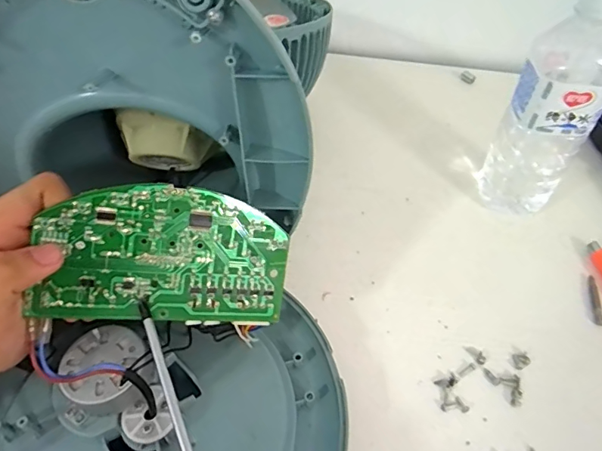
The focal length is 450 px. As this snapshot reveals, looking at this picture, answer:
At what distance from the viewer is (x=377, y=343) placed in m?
0.352

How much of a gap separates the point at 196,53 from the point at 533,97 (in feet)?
0.843

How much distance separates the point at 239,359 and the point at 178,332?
50mm

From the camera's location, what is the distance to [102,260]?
10.30 inches

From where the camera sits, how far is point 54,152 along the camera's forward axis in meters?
0.339

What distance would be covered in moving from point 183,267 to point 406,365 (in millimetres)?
183

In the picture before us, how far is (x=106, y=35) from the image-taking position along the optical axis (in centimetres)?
26.0

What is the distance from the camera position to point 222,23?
24.0 cm

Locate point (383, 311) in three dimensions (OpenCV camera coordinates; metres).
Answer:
(0.068, 0.071, 0.368)

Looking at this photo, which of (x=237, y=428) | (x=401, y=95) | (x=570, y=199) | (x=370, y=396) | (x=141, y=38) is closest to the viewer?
(x=141, y=38)

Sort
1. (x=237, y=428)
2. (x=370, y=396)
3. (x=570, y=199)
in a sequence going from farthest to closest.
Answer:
(x=570, y=199)
(x=370, y=396)
(x=237, y=428)

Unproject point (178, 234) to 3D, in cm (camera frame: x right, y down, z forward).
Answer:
(-7.3, 0.5, 27.3)

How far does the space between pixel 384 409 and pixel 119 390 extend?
0.176m

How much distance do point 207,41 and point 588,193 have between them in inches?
16.04

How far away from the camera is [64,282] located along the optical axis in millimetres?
258

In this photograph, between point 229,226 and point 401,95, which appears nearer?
point 229,226

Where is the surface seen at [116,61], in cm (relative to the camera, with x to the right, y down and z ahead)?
(-11.1, -9.9, 27.1)

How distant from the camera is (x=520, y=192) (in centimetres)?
41.9

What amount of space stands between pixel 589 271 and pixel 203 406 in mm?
342

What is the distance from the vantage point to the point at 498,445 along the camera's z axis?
0.999ft

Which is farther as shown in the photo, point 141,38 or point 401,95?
point 401,95

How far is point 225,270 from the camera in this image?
0.937 ft
